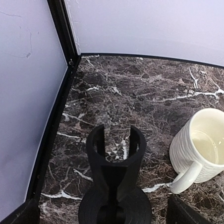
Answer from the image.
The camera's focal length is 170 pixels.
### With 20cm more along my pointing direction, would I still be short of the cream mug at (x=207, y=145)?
No.

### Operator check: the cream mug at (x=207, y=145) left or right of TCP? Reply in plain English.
I'm going with right.

